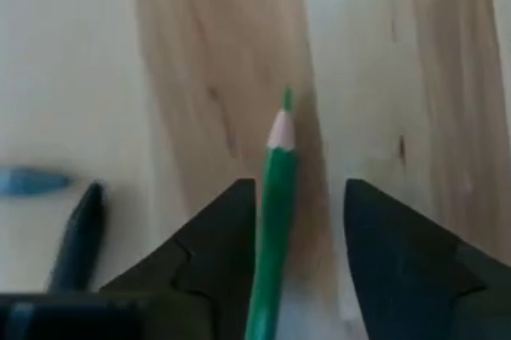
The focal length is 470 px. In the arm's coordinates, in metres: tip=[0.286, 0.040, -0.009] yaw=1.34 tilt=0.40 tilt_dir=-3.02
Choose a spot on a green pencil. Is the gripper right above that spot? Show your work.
Green pencil: pixel (272, 237)
Spot straight below the gripper: (308, 202)
Offset right in the picture ≈ -0.008 m
Offset up in the picture ≈ -0.008 m
Picture right, in the arm's axes = (cos(yaw), sin(yaw)) = (cos(1.34), sin(1.34)) = (0.229, 0.973)
Picture up, in the arm's axes = (-sin(yaw), cos(yaw)) = (-0.973, 0.229)
Move = offset right * picture right + offset up * picture up = -0.008 * (0.229, 0.973) + (-0.008) * (-0.973, 0.229) = (0.006, -0.010) m
Target = tip + move = (0.286, 0.040) + (0.006, -0.010) = (0.292, 0.030) m
Distance to move = sqrt(0.006^2 + (-0.010)^2) = 0.012 m
Lined up (within 0.02 m)? 0.012 < 0.02, so yes
